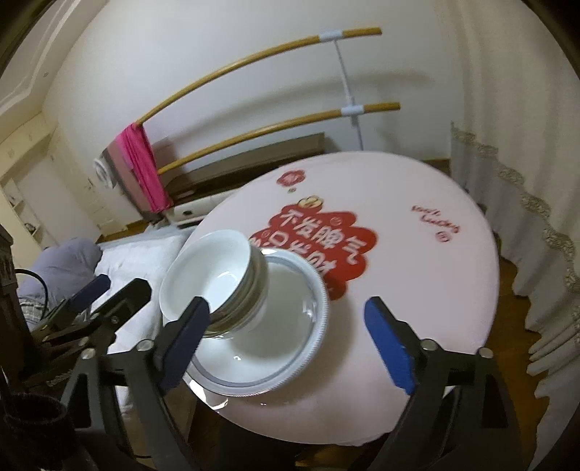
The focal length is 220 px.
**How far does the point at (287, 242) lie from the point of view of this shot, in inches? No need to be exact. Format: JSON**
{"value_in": 15}

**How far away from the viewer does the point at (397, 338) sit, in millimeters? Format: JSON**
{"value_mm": 77}

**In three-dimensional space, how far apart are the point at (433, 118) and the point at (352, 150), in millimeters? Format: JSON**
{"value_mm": 711}

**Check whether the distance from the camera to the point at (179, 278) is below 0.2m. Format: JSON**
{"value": false}

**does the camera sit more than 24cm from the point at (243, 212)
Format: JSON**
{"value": true}

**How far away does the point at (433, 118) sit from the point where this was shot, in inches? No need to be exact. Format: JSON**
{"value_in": 48}

